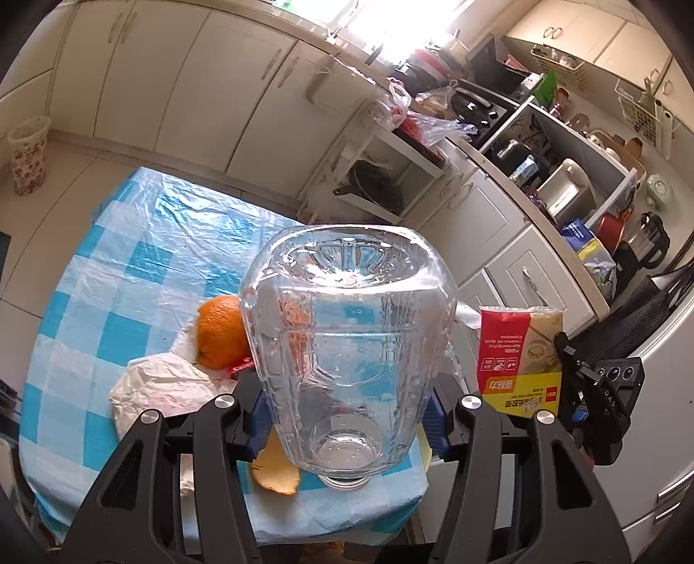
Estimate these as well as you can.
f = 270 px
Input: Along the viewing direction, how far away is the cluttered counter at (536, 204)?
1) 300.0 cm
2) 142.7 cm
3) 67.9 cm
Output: 3
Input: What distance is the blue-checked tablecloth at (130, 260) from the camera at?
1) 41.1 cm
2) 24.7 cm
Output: 2
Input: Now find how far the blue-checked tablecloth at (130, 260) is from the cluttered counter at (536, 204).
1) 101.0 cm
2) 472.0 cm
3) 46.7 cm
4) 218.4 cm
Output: 1
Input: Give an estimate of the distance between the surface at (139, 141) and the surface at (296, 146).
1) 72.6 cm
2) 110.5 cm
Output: 1
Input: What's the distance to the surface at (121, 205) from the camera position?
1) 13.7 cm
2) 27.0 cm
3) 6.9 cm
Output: 2
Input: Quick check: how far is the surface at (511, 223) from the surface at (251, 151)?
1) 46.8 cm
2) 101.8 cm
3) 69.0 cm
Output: 2
